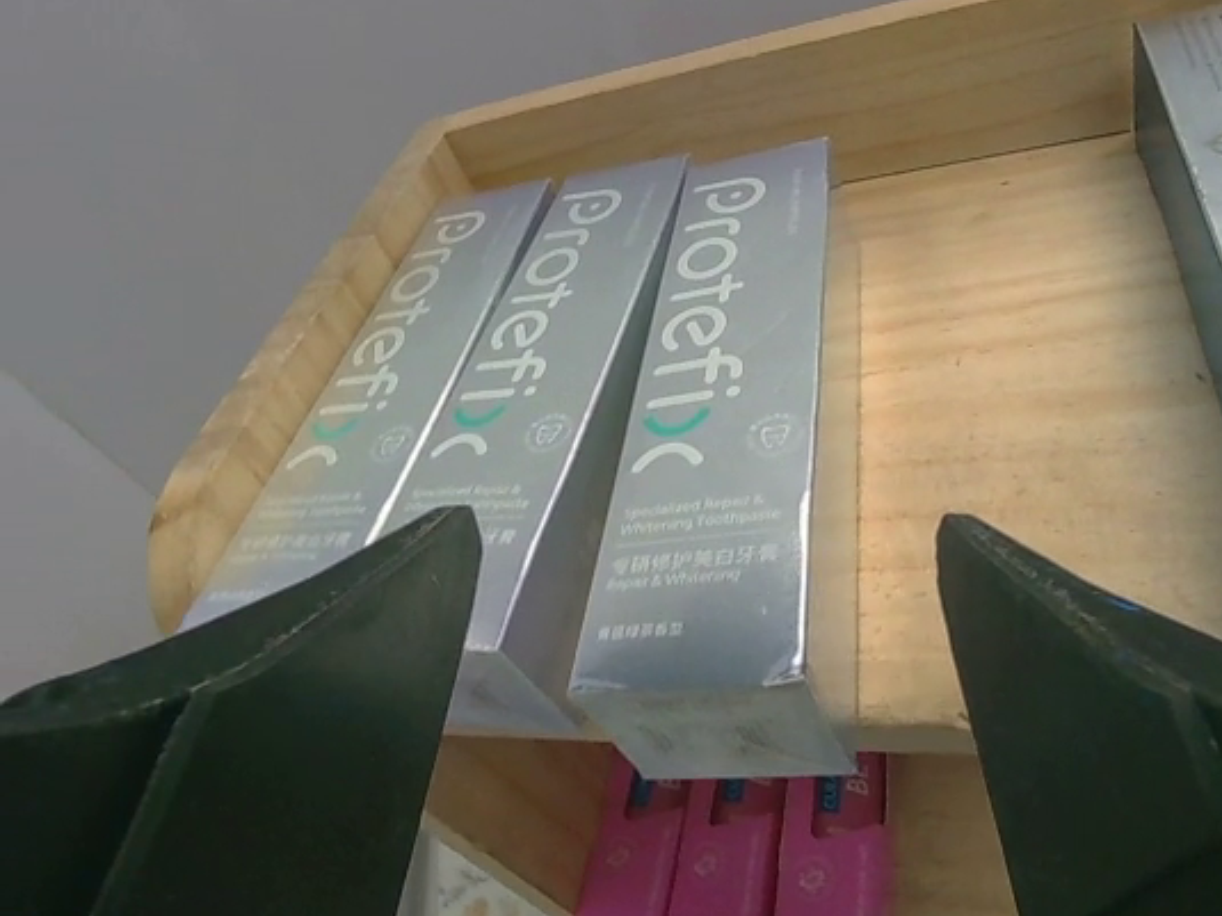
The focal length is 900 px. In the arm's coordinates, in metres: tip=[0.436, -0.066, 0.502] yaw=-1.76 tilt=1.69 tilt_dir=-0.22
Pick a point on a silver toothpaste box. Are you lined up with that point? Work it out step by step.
Silver toothpaste box: at (526, 442)
Where the gripper would land if lowered vertically: (730, 586)
Error right in the image ≈ -0.047 m
Error up in the image ≈ 0.048 m
Image right, in the arm's axes = (cos(yaw), sin(yaw)) = (cos(-1.76), sin(-1.76)) = (-0.188, -0.982)
Image up, in the arm's axes = (-sin(yaw), cos(yaw)) = (0.982, -0.188)
Move = error right * image right + error up * image up = -0.047 * (-0.188, -0.982) + 0.048 * (0.982, -0.188) = (0.056, 0.037) m
Target = tip + move = (0.436, -0.066) + (0.056, 0.037) = (0.492, -0.029) m
Length of the move = sqrt(0.056^2 + 0.037^2) = 0.067 m
Lined up (within 0.02 m)? 0.067 >= 0.02, so no
